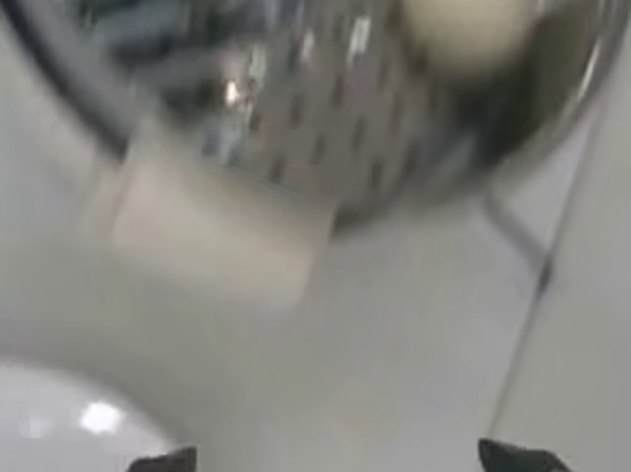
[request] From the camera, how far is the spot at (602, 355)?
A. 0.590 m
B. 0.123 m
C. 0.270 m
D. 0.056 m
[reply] A
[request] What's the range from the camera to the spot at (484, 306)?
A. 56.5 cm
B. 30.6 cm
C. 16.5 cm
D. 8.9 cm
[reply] A
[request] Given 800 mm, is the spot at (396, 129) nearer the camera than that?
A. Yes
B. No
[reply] A
